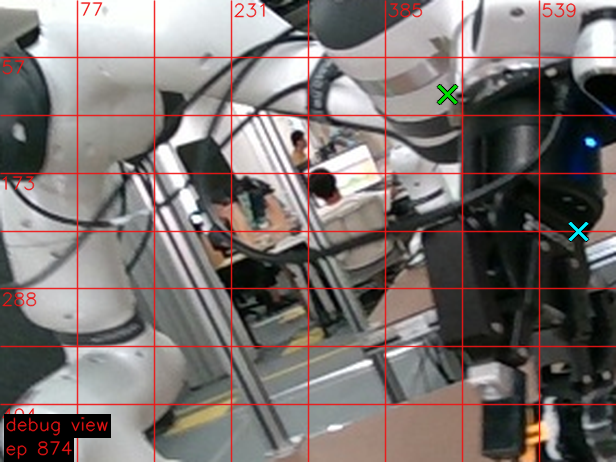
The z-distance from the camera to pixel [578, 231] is 18.2 in.
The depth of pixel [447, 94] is 20.1 in.
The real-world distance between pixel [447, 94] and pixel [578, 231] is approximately 4.6 in.
